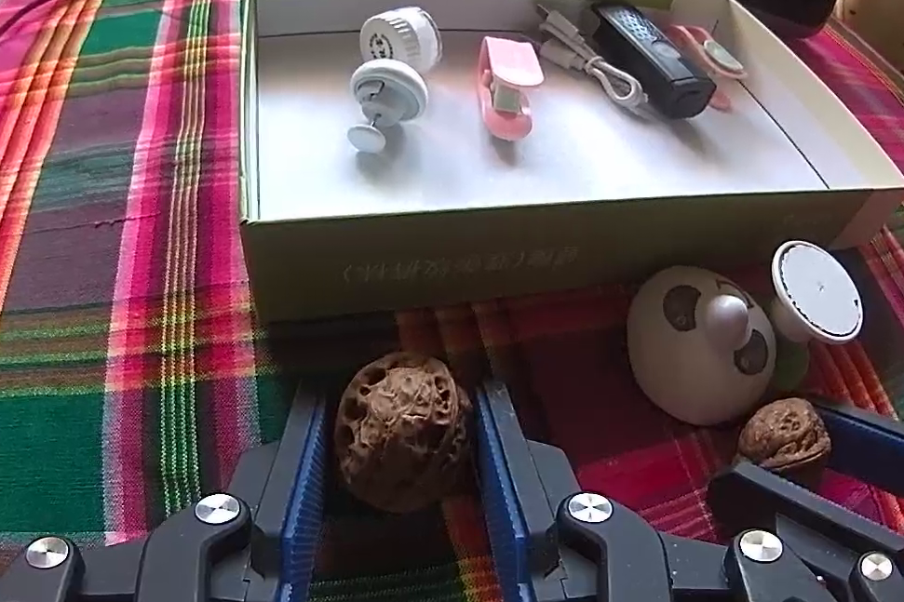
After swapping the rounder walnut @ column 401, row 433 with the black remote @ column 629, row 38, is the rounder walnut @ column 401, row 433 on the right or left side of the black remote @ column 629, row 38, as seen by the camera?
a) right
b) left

a)

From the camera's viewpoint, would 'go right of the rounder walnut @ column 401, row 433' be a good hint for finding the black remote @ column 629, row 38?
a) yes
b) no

a)

